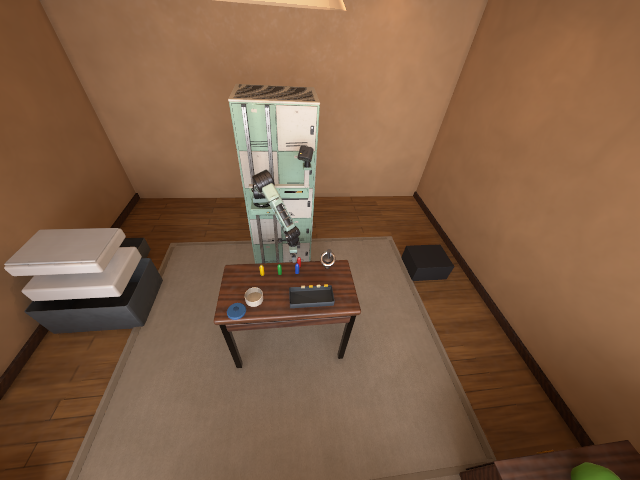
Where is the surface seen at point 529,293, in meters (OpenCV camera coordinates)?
(1.803, 0.460, 2.191)

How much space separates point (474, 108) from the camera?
275.4 centimetres

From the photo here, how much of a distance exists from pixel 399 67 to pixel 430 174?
1438 millimetres

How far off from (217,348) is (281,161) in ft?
5.26

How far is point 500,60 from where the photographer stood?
94.83 inches

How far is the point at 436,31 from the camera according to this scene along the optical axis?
2.66 m

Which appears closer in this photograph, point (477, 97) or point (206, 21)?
point (206, 21)

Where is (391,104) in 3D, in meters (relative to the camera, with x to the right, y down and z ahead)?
(0.871, -1.651, 3.101)

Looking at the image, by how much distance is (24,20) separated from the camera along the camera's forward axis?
6.742ft

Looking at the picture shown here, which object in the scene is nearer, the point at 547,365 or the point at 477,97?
the point at 547,365

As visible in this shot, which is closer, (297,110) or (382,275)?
(297,110)

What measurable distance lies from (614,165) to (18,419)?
4228 millimetres

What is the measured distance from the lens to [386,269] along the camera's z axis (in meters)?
2.88

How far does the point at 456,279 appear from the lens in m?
2.87

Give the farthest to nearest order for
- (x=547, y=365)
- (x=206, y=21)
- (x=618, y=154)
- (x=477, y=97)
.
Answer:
1. (x=477, y=97)
2. (x=206, y=21)
3. (x=547, y=365)
4. (x=618, y=154)

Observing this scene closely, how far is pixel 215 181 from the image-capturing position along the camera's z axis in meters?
3.53

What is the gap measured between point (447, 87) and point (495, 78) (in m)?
0.65

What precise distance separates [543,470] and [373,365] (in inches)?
42.30

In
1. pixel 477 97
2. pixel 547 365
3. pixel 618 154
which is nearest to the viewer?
pixel 618 154

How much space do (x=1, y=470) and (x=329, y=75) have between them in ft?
13.14

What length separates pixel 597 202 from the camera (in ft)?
5.55

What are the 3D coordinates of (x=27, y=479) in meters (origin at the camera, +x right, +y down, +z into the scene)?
(-1.738, 1.423, 1.513)

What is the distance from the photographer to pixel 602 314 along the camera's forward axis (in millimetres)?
1685
